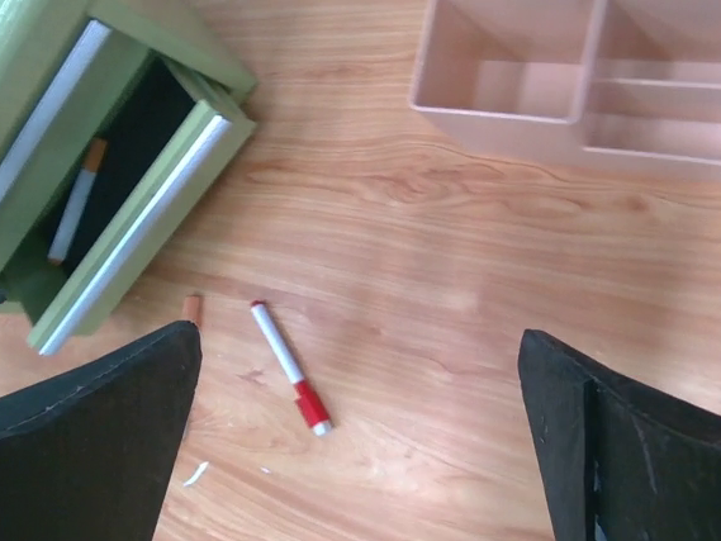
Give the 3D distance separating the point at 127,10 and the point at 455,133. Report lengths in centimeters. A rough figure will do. 21
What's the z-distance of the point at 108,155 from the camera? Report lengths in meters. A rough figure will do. 0.48
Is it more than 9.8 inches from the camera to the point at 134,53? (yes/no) yes
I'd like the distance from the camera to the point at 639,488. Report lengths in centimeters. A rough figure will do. 8
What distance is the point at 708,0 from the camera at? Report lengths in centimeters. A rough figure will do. 22
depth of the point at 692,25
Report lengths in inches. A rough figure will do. 10
